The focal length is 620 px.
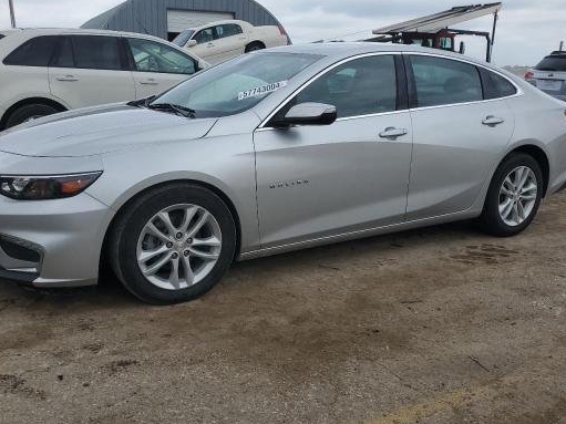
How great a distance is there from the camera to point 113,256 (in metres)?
3.41

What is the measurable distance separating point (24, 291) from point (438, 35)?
50.8 ft

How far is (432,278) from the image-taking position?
4.24 m

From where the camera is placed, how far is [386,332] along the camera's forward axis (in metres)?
3.39

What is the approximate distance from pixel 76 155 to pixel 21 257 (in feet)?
2.05

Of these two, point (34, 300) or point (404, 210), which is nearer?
point (34, 300)

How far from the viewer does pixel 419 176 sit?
4.47m

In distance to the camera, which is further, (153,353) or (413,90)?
(413,90)

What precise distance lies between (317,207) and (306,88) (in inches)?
30.4

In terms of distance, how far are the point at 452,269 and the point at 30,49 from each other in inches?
216

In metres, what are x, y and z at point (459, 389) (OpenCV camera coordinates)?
(0.79, 0.79, 2.84)

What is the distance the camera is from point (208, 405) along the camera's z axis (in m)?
2.63

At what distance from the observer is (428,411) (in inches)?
104

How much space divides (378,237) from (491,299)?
138cm

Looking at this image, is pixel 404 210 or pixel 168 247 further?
pixel 404 210

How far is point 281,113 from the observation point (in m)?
3.88

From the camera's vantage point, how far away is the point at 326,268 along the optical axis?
14.4 ft

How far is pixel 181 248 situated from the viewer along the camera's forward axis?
359 cm

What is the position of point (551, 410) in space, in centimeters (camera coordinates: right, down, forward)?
(114, 84, 272)

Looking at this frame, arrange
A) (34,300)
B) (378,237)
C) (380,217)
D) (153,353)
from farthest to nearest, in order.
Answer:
1. (378,237)
2. (380,217)
3. (34,300)
4. (153,353)

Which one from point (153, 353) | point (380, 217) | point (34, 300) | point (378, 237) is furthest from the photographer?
point (378, 237)

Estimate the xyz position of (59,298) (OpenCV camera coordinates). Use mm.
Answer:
(-1331, 514, 3672)

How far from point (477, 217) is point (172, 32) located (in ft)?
87.1
